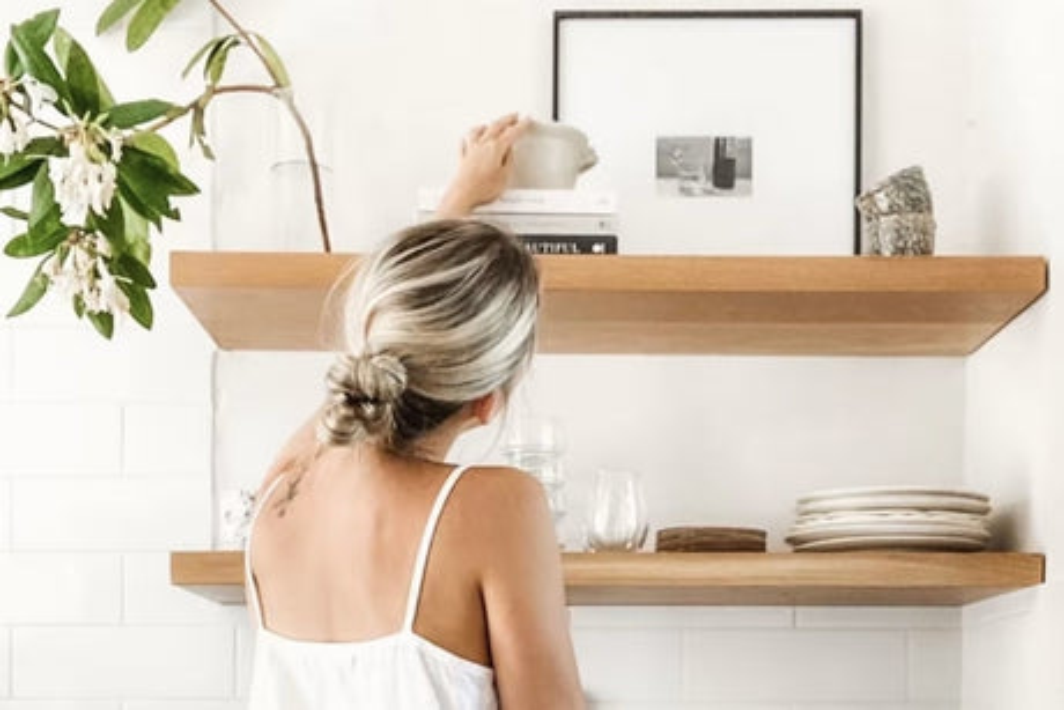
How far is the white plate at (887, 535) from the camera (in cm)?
260.5
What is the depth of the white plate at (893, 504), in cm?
261.5
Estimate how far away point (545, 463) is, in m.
2.754
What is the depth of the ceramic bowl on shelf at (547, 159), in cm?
269.1
